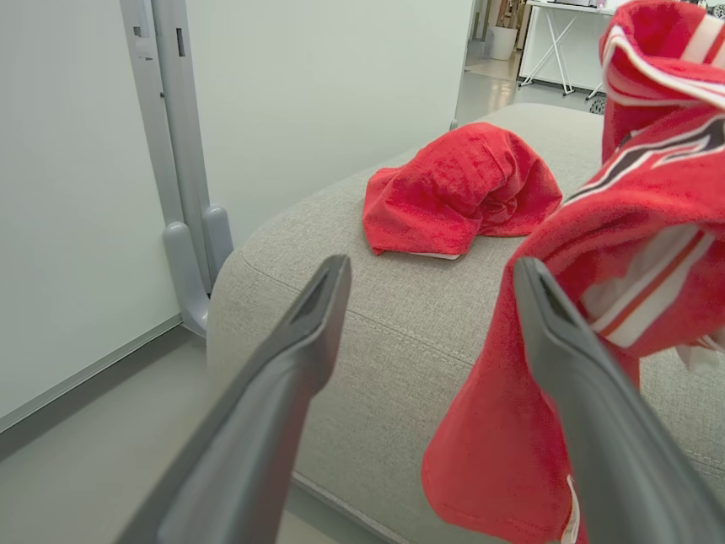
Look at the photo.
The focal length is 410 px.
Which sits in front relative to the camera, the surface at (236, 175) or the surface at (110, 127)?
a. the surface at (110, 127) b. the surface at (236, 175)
a.

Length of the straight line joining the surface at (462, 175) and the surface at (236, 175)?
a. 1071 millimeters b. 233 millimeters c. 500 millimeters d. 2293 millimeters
c.

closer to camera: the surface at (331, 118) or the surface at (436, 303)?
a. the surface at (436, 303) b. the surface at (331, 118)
a.

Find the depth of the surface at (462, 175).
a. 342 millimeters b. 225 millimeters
a.

